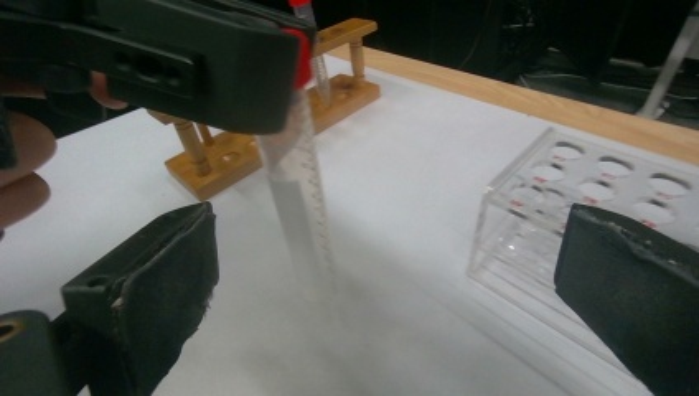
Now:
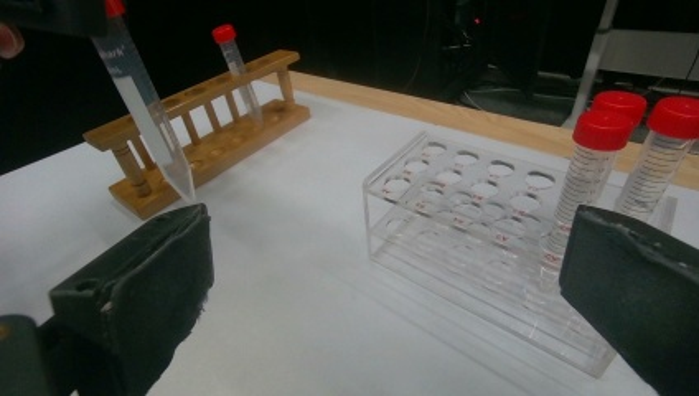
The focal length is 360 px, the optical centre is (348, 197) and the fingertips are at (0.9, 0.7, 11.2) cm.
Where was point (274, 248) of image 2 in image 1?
[352, 250]
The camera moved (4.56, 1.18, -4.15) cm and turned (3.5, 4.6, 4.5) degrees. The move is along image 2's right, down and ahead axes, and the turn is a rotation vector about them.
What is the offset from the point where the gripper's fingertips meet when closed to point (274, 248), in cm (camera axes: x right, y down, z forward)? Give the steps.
Match in image 1: (352, 250)
Lens distortion: small
Without the rotation = (352, 250) rotated by (-3.5, -4.6, -4.5) degrees = (328, 273)
Disparity in x = 328 − 274 = 54 px
Pixels from centre = 328 − 348 = -20 px
Depth = (focal length × move right − pixels from centre × move ahead) / disparity = (360 × 4.56 − (-20) × (-4.15)) / 54 = (1641.6 − 83) / 54 = 1558.6 / 54 = 28.9 cm
Right of the camera = (x − centre x) × depth / focal length = (274 − 348) × 28.9 / 360 = -5.9 cm
Down from the camera = (y − centre y) × depth / focal length = (248 − 197) × 28.9 / 360 = 4.1 cm
Offset = (right, down, depth) − fingertips = (-5.9, 4.1, 28.9) − (0.9, 0.7, 11.2) = (-6.8, 3.4, 17.7) cm
Would closing now pinch that exact spot? no
